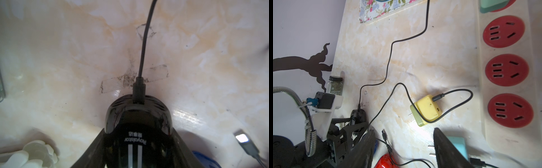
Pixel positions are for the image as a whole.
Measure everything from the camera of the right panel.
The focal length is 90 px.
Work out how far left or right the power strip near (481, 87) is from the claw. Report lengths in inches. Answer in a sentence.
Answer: The left/right displacement of the power strip near (481, 87) relative to the tool tip is 4.2 inches to the right.
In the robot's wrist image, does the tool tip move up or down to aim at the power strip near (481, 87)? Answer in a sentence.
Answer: To point straight at the power strip near (481, 87), the robot's hand shifts in its camera picture up.
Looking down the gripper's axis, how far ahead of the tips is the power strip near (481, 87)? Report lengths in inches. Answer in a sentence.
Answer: In the gripper's forward direction, the gap from the tips to the power strip near (481, 87) measures 2.0 inches.
